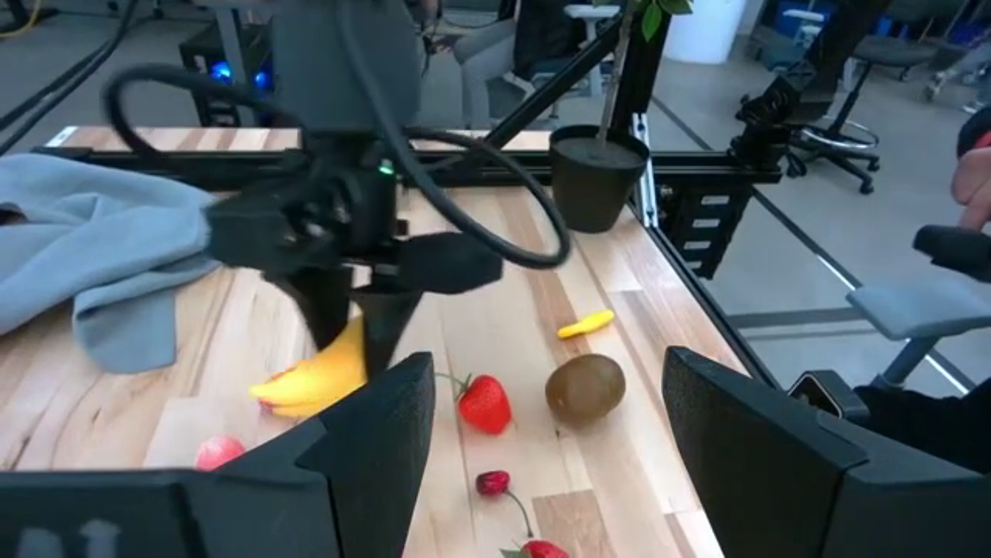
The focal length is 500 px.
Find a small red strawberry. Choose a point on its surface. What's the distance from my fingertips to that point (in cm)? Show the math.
Where the fingertips would meet: pixel (547, 372), depth ~ 11.0 cm
Small red strawberry: pixel (483, 402), depth ~ 38.0 cm
Ahead = object depth - fingertip depth = 38.0 - 11.0 = 27.0 cm
Right of the fingertips ~ -2.3 cm
Down from the fingertips ~ 7.0 cm
Distance = sqrt(ahead**2 + right**2 + down**2) = sqrt(27.0**2 + (-2.3)**2 + 7.0**2) = 28.0 cm
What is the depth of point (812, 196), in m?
2.85
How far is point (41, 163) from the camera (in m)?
0.56
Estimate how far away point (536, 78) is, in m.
2.35
